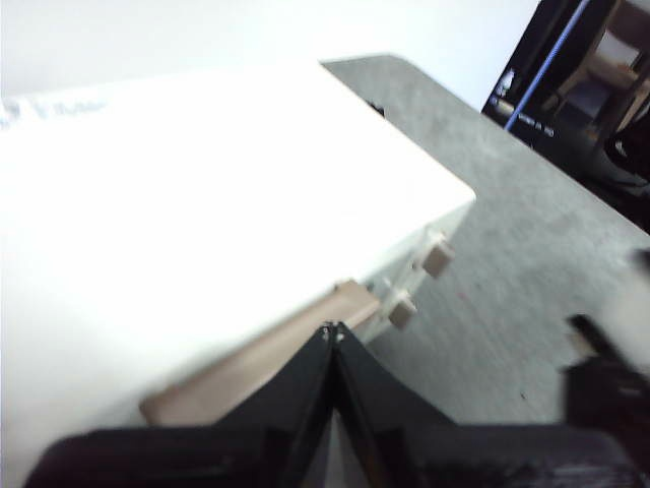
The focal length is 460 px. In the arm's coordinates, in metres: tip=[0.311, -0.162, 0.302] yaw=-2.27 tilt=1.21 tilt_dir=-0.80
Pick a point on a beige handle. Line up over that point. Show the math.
Beige handle: pixel (217, 388)
Spot straight below the gripper: (280, 484)
Offset right in the image: about -0.031 m
Offset up in the image: about 0.040 m
Image right, in the arm's axes = (cos(yaw), sin(yaw)) = (cos(-2.27), sin(-2.27)) = (-0.644, -0.765)
Image up, in the arm's axes = (-sin(yaw), cos(yaw)) = (0.765, -0.644)
Move = offset right * image right + offset up * image up = -0.031 * (-0.644, -0.765) + 0.040 * (0.765, -0.644) = (0.051, -0.002) m
Target = tip + move = (0.311, -0.162) + (0.051, -0.002) = (0.362, -0.164) m
Length of the move = sqrt(0.051^2 + (-0.002)^2) = 0.051 m
Lined up to begin with (within 0.02 m)? 0.051 >= 0.02, so no
